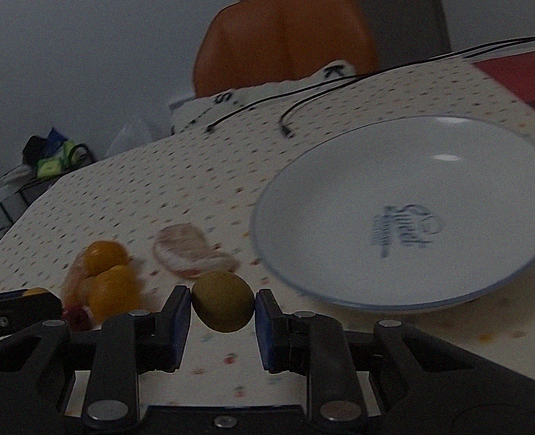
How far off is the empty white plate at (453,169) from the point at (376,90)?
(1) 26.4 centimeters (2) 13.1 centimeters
(1) 26.4 centimeters
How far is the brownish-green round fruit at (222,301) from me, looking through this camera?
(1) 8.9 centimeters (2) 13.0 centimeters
(2) 13.0 centimeters
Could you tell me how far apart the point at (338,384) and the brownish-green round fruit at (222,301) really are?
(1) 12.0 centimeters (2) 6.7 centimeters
(2) 6.7 centimeters
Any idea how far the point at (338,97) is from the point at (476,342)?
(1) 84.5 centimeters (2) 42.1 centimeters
(2) 42.1 centimeters
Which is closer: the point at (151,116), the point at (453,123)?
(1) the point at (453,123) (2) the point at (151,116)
(1) the point at (453,123)
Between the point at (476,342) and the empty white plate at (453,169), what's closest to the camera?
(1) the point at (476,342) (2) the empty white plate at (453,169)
(1) the point at (476,342)
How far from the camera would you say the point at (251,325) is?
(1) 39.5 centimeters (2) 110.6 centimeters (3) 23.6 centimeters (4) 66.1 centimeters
(3) 23.6 centimeters
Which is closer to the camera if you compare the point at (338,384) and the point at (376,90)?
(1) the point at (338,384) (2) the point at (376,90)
(1) the point at (338,384)
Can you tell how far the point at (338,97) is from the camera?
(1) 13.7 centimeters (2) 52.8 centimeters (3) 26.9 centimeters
(2) 52.8 centimeters
